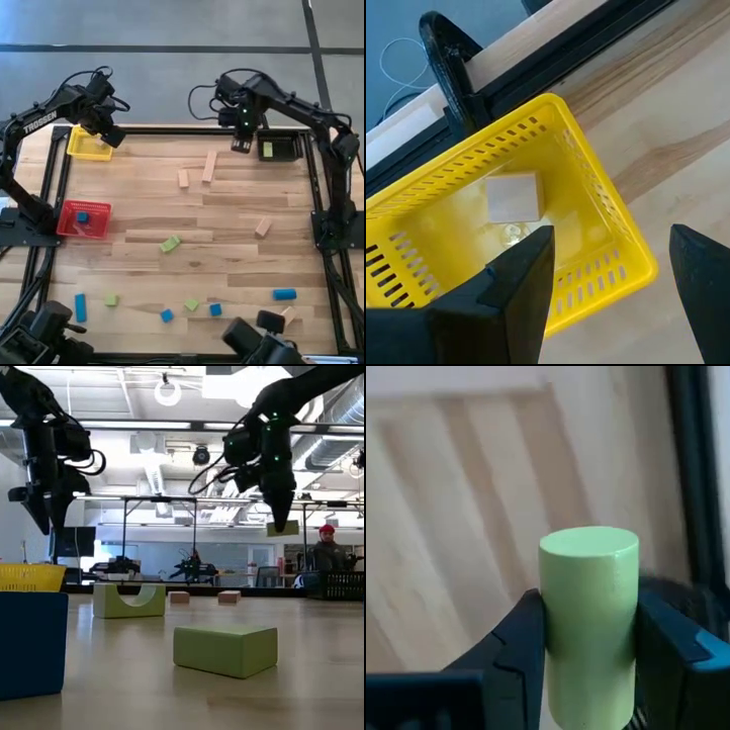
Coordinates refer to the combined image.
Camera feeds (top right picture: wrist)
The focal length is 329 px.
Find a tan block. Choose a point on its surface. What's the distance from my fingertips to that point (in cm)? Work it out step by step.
Where the fingertips would meet: pixel (616, 242), depth ≈ 11.0 cm
Tan block: pixel (512, 197), depth ≈ 19.4 cm
Ahead = object depth - fingertip depth = 19.4 - 11.0 = 8.4 cm
Right of the fingertips ≈ -5.4 cm
Down from the fingertips ≈ -1.2 cm
Straight-line distance = √(ahead² + right² + down²) = √(8.4² + (-5.4)² + (-1.2)²) = 10.1 cm
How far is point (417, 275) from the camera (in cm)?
21.1
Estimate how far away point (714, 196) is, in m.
0.220
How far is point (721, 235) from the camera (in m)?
0.223
